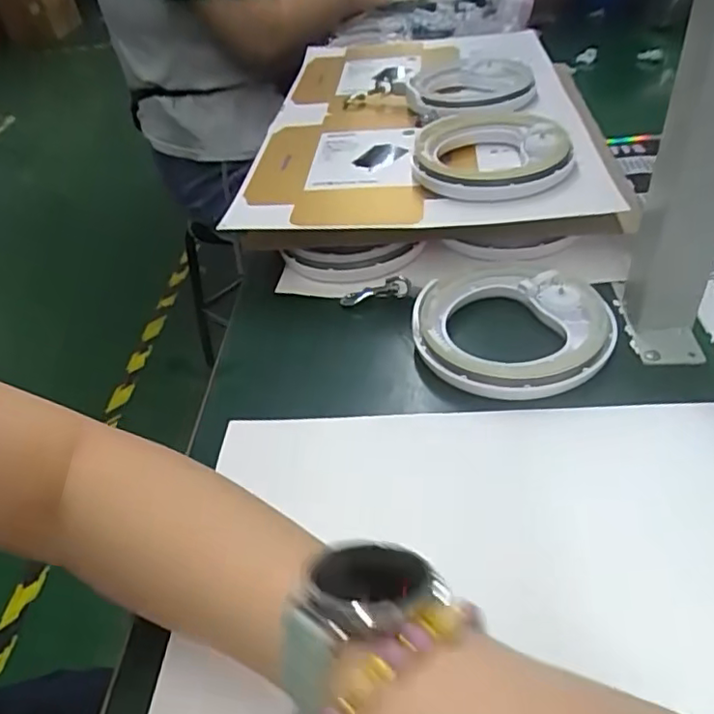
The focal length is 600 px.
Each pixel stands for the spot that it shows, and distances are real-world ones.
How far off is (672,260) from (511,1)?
28.18 inches

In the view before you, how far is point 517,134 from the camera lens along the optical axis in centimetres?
51.2

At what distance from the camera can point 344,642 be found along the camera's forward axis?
16.2cm

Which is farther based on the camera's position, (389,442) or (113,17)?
(113,17)

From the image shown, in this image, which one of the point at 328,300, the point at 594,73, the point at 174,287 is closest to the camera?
the point at 328,300

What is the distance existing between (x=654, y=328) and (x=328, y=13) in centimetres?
98.1

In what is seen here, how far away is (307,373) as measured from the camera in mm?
433

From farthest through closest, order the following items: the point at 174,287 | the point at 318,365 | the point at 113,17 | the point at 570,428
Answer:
the point at 174,287, the point at 113,17, the point at 318,365, the point at 570,428

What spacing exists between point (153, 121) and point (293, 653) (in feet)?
3.69

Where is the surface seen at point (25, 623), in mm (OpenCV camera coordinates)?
(-640, 515, 1158)

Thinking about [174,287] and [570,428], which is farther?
[174,287]

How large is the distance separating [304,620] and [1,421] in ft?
0.52

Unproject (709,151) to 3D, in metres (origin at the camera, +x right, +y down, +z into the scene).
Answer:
(0.189, -0.110, 0.321)

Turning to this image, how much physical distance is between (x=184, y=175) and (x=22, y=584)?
85.6cm

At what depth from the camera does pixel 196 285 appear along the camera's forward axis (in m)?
1.59

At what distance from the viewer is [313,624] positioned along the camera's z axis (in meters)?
0.17

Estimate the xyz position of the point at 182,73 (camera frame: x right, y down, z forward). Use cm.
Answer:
(-28.8, -46.6, 99.8)

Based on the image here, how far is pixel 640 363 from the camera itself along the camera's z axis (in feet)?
1.29

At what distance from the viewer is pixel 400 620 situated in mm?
164

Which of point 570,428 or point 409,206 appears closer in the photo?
point 570,428

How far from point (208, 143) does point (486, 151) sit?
67.7 centimetres

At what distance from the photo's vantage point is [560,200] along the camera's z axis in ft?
1.49

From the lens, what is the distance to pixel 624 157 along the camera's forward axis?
2.053 feet
